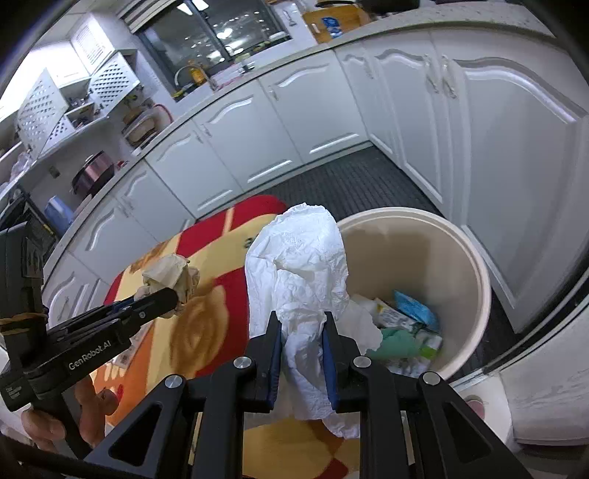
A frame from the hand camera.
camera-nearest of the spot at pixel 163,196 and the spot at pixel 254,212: the spot at pixel 254,212
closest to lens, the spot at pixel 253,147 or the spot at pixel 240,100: the spot at pixel 240,100
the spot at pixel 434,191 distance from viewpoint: 71.8 centimeters
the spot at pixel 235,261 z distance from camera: 29.0 centimeters
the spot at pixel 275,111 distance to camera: 111.3 centimeters
